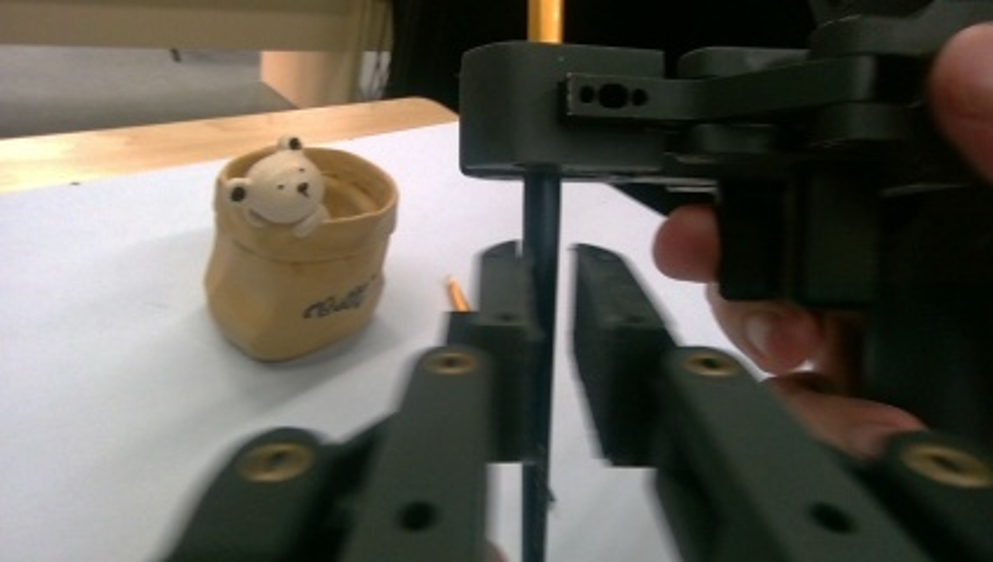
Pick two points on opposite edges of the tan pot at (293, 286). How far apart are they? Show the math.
Real span ≈ 7.2 cm
Edges: (216, 244), (383, 265)
Span in pixels = sqrt((383 - 216)^2 + (265 - 244)^2) = 168 px
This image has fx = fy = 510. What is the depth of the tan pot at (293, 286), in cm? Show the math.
Distance = focal length * real span / span in pixels = 510 * 7.2 / 168 = 21.9 cm
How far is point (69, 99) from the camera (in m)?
1.664
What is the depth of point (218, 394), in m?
0.219
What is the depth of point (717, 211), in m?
0.123
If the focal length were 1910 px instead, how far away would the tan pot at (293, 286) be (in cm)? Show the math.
Distance = focal length * real span / span in pixels = 1910 * 7.2 / 168 = 81.9 cm
